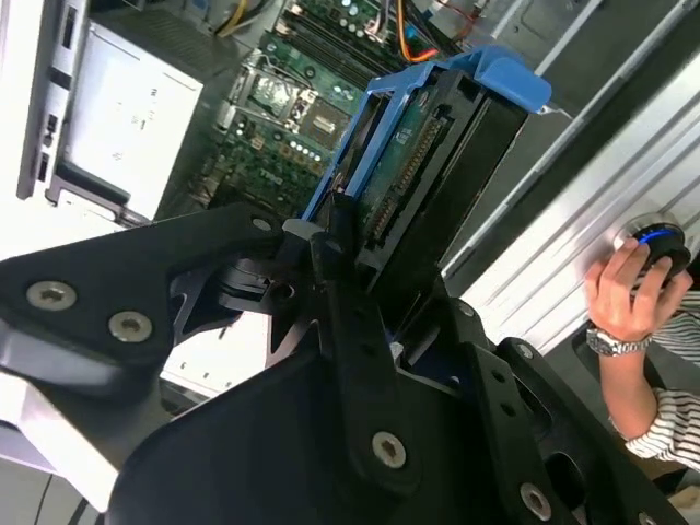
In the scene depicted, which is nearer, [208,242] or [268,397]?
[268,397]

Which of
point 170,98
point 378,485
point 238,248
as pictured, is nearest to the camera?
point 378,485

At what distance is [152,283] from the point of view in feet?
0.251

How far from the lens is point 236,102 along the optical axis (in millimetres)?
423

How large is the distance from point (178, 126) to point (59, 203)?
0.409ft

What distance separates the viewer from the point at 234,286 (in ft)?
0.355

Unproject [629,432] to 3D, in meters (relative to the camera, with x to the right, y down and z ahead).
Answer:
(0.463, 0.283, 0.705)

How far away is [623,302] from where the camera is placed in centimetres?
50.3

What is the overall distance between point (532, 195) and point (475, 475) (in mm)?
284

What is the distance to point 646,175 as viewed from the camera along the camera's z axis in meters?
0.484

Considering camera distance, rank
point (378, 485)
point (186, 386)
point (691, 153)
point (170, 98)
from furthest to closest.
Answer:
point (186, 386), point (691, 153), point (170, 98), point (378, 485)

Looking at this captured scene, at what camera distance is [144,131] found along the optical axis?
1.063 ft

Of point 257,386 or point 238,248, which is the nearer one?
point 257,386

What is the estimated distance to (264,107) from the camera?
0.447 m

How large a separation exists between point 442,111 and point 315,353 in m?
0.069

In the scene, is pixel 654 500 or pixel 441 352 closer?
pixel 654 500

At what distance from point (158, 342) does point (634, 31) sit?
1.267 ft

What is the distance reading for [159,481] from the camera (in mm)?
53

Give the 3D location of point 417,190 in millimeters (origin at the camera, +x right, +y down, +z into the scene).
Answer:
(18, -18, 115)

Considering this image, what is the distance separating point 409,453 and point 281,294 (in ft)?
0.202

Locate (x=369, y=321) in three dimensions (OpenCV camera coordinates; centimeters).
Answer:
(0.4, 1.2, 8.9)

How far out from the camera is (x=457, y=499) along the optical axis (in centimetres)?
6.8

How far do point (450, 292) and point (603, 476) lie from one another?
0.288 m
